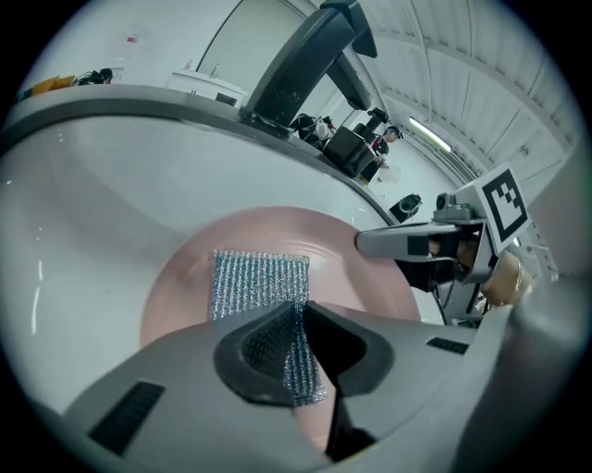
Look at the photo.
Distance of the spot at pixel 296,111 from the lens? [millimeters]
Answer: 124 millimeters
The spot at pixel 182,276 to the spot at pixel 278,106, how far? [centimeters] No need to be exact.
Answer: 19 centimeters
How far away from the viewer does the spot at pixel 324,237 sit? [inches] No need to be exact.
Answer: 6 inches
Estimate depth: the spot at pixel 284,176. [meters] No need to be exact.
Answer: 0.15 meters
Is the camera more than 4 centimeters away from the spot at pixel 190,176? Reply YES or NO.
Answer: YES
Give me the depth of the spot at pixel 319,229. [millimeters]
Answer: 154 millimeters
